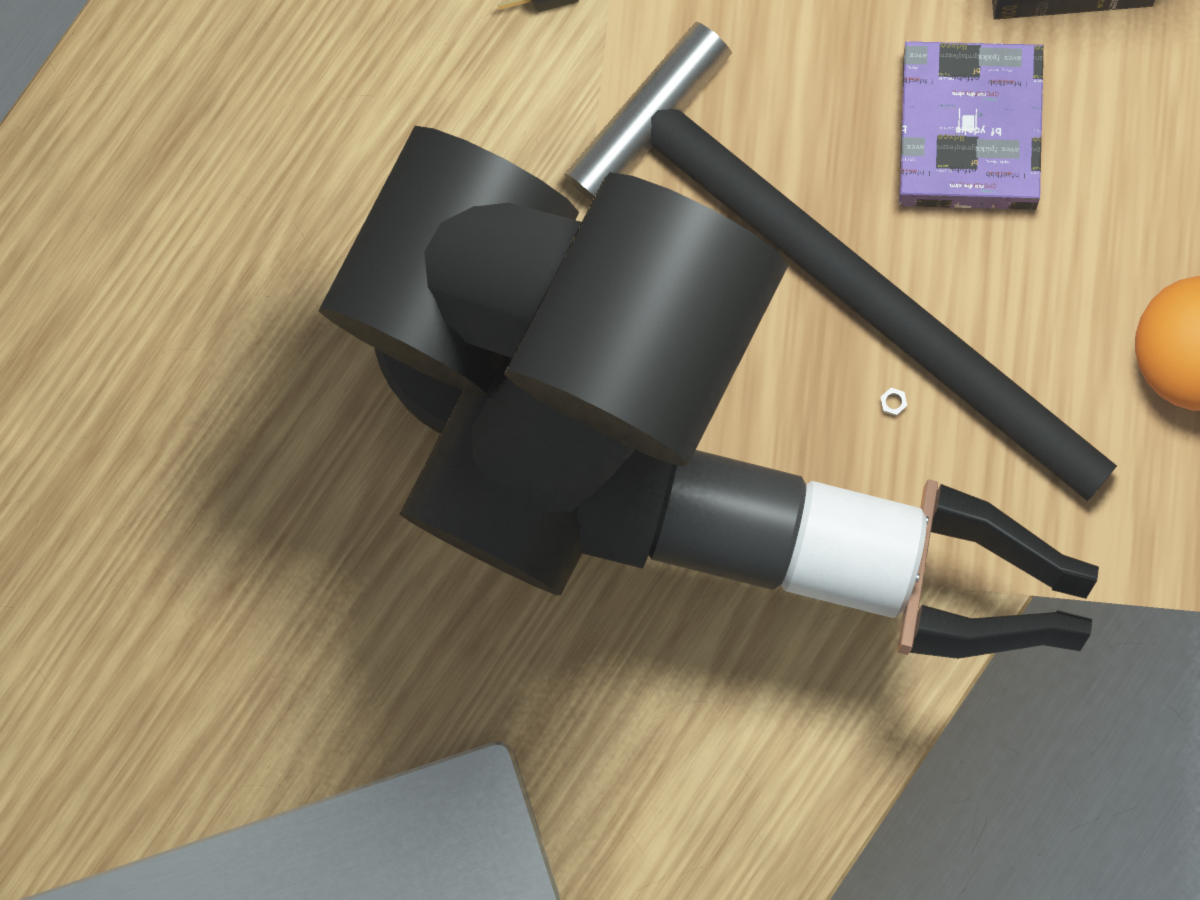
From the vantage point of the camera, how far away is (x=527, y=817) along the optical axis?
165.6 cm

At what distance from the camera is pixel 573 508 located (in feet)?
5.04

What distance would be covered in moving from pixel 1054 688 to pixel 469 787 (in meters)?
0.89

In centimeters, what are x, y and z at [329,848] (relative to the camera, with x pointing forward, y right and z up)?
(166.1, -14.3, -21.1)

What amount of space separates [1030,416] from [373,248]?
387 mm

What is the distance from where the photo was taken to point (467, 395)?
1.56 m

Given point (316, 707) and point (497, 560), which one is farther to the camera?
point (316, 707)

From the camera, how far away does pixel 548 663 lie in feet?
5.51

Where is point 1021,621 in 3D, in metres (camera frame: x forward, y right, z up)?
(1.562, 0.210, -0.085)

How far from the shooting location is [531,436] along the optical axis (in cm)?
146.2

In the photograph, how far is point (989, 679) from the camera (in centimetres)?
244.6

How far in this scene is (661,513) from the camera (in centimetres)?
155.0

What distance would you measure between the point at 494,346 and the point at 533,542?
127mm

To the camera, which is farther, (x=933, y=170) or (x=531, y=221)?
(x=933, y=170)

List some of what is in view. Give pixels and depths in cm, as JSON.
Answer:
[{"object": "nut", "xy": [898, 394], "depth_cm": 168.2}]

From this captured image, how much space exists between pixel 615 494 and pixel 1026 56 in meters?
0.35

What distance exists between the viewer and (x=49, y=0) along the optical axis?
2.58 m

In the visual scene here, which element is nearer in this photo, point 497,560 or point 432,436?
point 497,560
